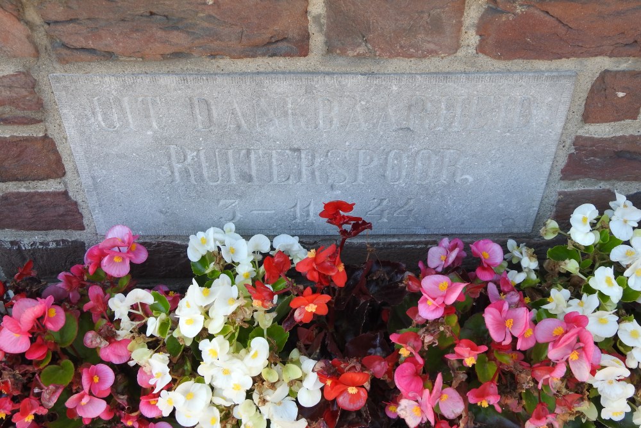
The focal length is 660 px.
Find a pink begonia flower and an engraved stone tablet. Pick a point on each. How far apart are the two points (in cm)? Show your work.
Pink begonia flower: at (120, 251), depth ≈ 50.4 cm
Engraved stone tablet: at (312, 149), depth ≈ 53.2 cm
Offset across the image ≈ 16.6 cm
Depth offset = 53.2 − 50.4 = 2.8 cm
Straight-line distance = √(offset across the image² + depth offset²) = √(16.6² + 2.8²) = 16.8 cm
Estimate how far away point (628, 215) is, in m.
0.499
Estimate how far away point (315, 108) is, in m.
0.513
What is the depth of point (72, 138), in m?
0.521
